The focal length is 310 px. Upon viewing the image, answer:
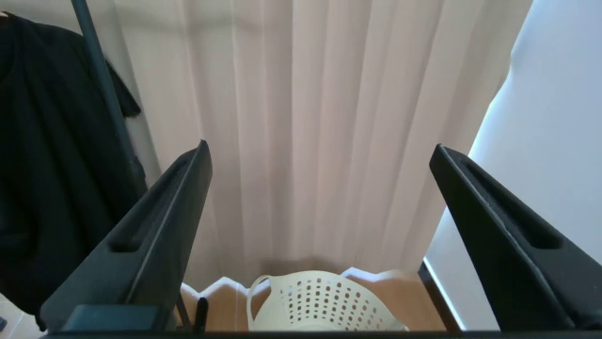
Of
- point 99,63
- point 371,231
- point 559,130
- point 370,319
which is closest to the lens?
point 99,63

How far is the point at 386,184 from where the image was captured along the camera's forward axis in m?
1.07

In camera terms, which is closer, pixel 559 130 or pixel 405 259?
pixel 559 130

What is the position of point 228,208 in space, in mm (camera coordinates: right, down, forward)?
(-243, 132, 1044)

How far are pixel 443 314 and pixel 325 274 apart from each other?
53.9 centimetres

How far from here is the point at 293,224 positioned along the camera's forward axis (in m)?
1.11

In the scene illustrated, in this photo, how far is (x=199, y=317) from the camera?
45.86 inches

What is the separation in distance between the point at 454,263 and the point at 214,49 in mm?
1076

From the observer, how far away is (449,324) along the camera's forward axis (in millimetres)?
1154

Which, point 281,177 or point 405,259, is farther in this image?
point 405,259

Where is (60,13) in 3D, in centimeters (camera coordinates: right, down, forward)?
(-53.5, -35.0, 67.3)

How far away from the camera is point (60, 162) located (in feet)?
2.43

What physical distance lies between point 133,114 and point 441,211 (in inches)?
42.74

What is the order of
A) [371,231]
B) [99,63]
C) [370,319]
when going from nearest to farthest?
[99,63]
[370,319]
[371,231]

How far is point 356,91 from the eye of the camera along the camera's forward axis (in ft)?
2.84

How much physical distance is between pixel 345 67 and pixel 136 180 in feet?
1.93

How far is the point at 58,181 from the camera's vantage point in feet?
2.37

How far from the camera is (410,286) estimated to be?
130.8cm

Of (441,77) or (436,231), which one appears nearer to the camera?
(441,77)

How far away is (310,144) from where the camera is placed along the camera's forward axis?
3.080 ft

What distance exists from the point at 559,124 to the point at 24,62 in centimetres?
123.7

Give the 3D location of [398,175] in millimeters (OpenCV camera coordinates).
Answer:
(344, 20, 1055)

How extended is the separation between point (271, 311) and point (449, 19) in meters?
1.01
